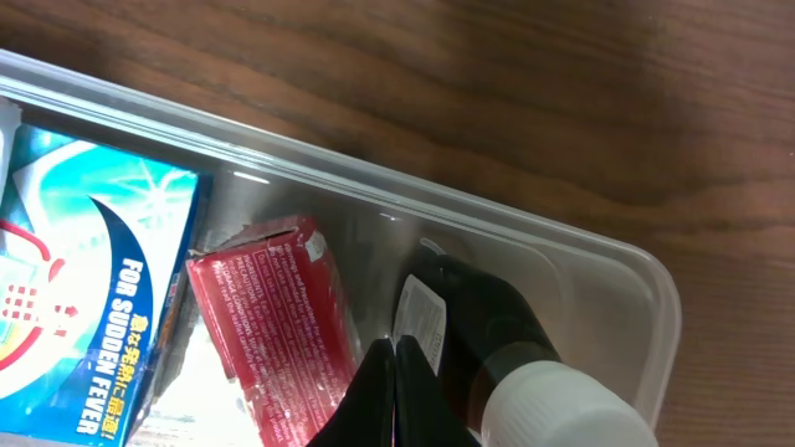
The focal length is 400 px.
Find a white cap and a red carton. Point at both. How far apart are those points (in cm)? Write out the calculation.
White cap: at (562, 412), depth ~ 7.5 cm
Red carton: at (280, 316), depth ~ 10.3 cm
Difference in the image plane ~ 6.2 cm
Depth difference = 10.3 - 7.5 = 2.8 cm
Total distance = sqrt(difference in the image plane**2 + depth difference**2) = sqrt(6.2**2 + 2.8**2) = 6.8 cm
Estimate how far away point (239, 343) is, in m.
0.10
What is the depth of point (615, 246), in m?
0.20
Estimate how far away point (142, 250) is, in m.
0.14
